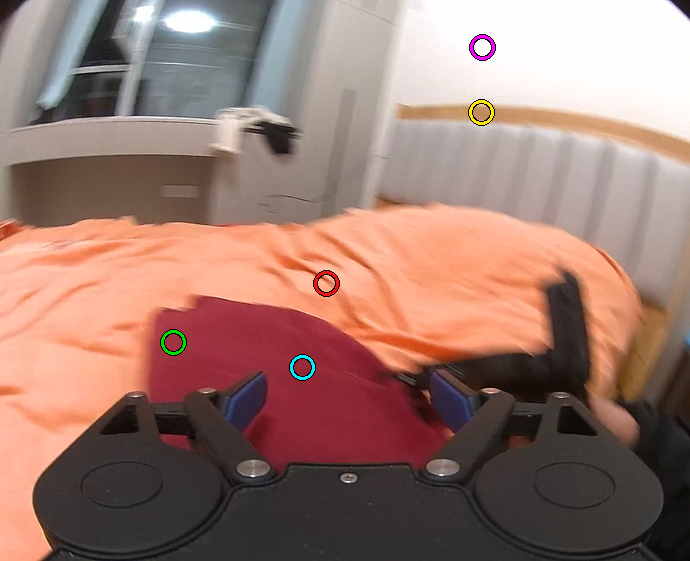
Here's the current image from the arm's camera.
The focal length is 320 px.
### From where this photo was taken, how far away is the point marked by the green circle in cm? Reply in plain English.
Along the camera's viewing axis, the point marked by the green circle is 24 centimetres out.

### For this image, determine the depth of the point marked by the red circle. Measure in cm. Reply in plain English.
The point marked by the red circle sits 48 centimetres from the camera.

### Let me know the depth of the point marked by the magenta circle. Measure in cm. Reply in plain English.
The image puts the point marked by the magenta circle at a depth of 117 centimetres.

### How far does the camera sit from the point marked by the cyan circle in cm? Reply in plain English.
The point marked by the cyan circle is at a depth of 25 centimetres.

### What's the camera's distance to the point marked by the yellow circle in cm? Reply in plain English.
The camera is separated from the point marked by the yellow circle by 108 centimetres.

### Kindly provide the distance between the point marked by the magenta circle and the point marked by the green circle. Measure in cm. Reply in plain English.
The estimated distance from the point marked by the green circle to the point marked by the magenta circle is 180 centimetres.

